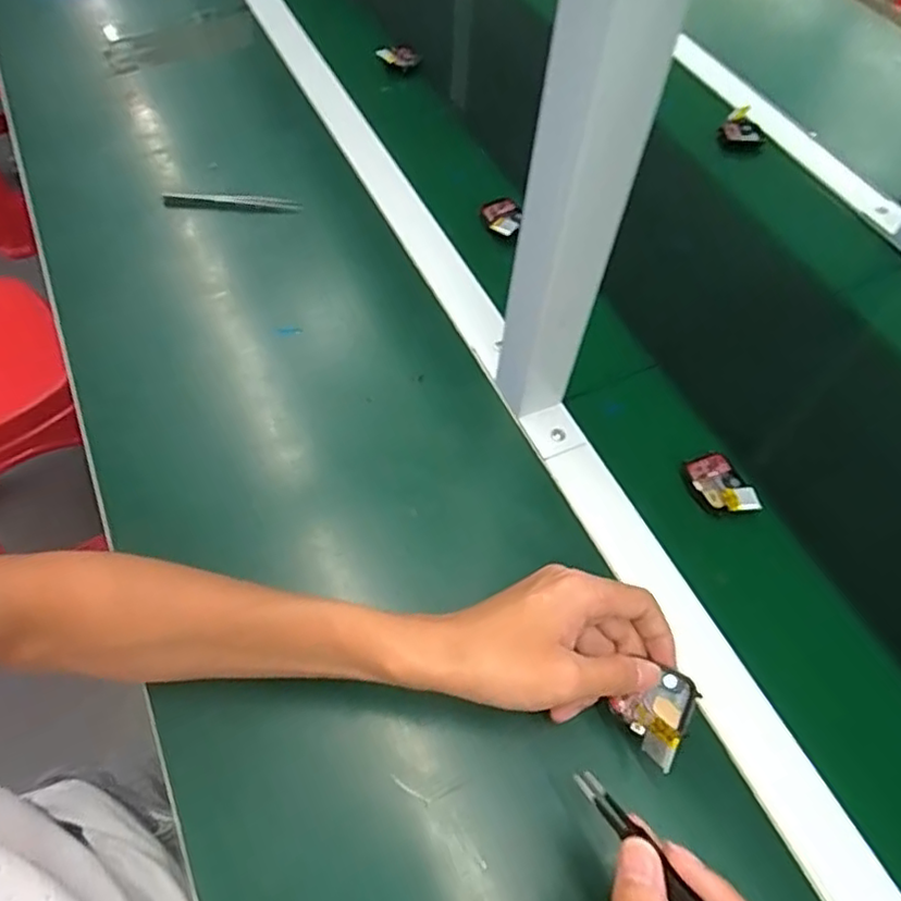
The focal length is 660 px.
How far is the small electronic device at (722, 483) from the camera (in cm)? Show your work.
Endpoints: (695, 458), (746, 513)
Physical span ≈ 5.5 cm
Span in pixels = √((746 - 695)² + (513 - 458)²) = 75 px
Distance = focal length × physical span / span in pixels = 660 × 5.5 / 75 = 48.4 cm
